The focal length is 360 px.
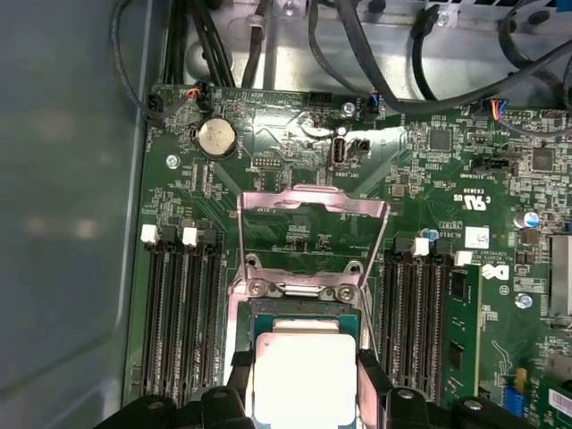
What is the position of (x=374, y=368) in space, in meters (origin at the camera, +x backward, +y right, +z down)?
(-0.134, 0.034, 0.057)

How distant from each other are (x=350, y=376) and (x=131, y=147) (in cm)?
15.3

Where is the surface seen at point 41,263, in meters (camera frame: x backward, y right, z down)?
(-0.120, -0.083, 0.015)

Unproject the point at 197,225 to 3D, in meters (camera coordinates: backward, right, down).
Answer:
(-0.191, -0.047, 0.004)

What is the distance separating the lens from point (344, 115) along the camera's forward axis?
0.643 feet

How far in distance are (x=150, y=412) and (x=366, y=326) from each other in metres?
0.121

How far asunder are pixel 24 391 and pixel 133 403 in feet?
0.149

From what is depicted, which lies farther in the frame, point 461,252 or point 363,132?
point 363,132

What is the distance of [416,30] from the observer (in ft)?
0.689

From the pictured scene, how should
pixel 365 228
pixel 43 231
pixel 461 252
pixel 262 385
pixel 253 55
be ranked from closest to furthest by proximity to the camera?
pixel 43 231 → pixel 262 385 → pixel 461 252 → pixel 365 228 → pixel 253 55

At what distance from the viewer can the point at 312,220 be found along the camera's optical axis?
0.630ft

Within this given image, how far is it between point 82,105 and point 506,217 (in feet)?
0.698

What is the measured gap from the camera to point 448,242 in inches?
6.88

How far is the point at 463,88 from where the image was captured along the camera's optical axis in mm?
211

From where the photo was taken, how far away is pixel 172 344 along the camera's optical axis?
0.185 meters

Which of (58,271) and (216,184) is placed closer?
(58,271)

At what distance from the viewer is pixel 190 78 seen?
0.213m

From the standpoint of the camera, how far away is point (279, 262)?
190 mm

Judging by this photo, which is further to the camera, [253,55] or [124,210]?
[253,55]

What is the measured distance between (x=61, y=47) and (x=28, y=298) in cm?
8.6

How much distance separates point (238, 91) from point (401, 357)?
0.553ft

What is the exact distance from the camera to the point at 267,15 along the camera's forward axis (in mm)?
212

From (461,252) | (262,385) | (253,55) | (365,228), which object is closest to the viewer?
(262,385)
